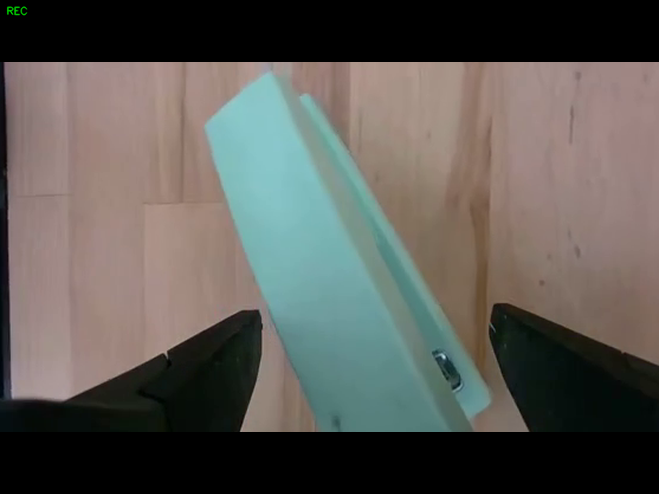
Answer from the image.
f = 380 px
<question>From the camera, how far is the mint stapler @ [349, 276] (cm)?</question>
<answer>8.6cm</answer>
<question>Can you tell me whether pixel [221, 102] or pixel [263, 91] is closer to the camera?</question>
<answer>pixel [263, 91]</answer>
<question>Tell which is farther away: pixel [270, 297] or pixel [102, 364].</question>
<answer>pixel [102, 364]</answer>
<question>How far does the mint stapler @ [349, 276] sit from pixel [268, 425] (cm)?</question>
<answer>8.9cm</answer>
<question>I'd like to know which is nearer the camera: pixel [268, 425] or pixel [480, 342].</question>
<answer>pixel [480, 342]</answer>
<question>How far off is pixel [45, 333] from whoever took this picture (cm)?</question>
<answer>18.5cm</answer>
